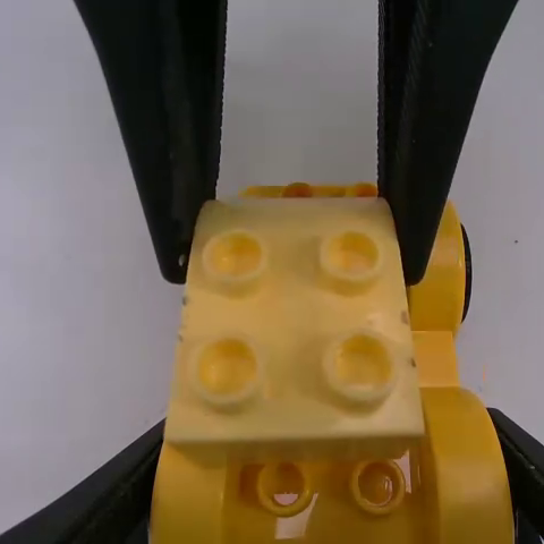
[request] how far is the yellow block at [295, 368] away from the gripper tips
Report lengths in centimetres.
[reply] I'd put it at 4.1 centimetres.
